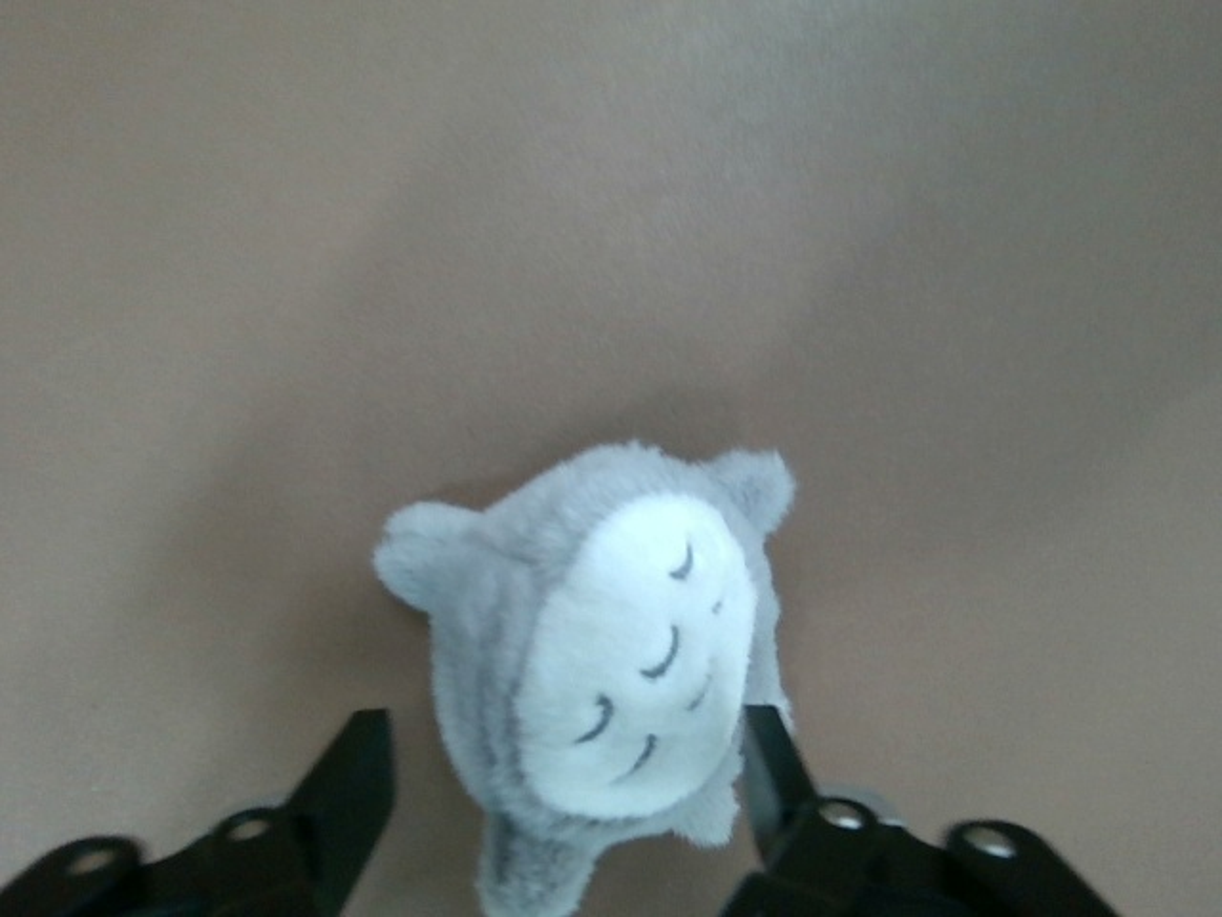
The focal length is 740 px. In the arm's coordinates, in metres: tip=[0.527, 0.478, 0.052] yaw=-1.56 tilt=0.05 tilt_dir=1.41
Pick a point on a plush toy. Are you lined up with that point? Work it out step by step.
Plush toy: pixel (600, 606)
Where the gripper would land: (566, 730)
Error right in the picture ≈ 0.009 m
Error up in the picture ≈ 0.035 m
Picture right, in the arm's axes = (cos(yaw), sin(yaw)) = (cos(-1.56), sin(-1.56)) = (0.011, -1.000)
Picture up, in the arm's axes = (-sin(yaw), cos(yaw)) = (1.000, 0.011)
Move = error right × picture right + error up × picture up = 0.009 × (0.011, -1.000) + 0.035 × (1.000, 0.011) = (0.035, -0.009) m
New position = tip + move = (0.527, 0.478) + (0.035, -0.009) = (0.562, 0.469) m
Length of the move = √(0.035² + (-0.009)²) = 0.036 m
Lined up (within 0.02 m)? 0.036 ≥ 0.02, so no
